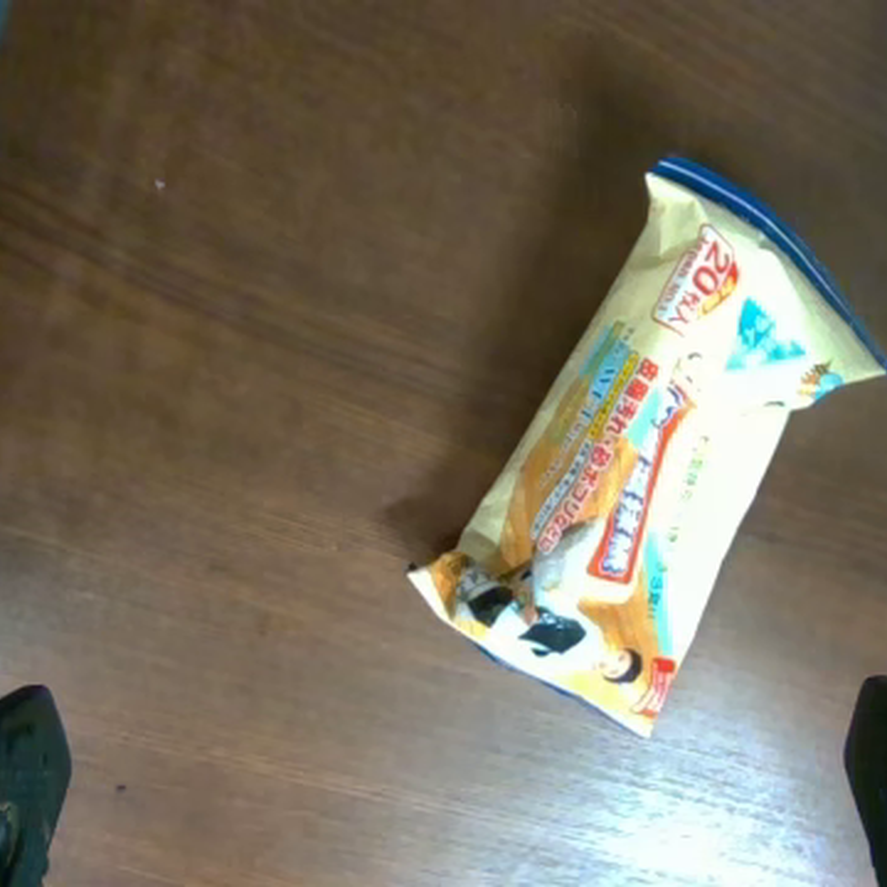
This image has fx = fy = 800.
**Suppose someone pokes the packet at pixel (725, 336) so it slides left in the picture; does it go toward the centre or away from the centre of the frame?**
toward the centre

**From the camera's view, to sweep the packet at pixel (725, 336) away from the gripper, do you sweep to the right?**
yes

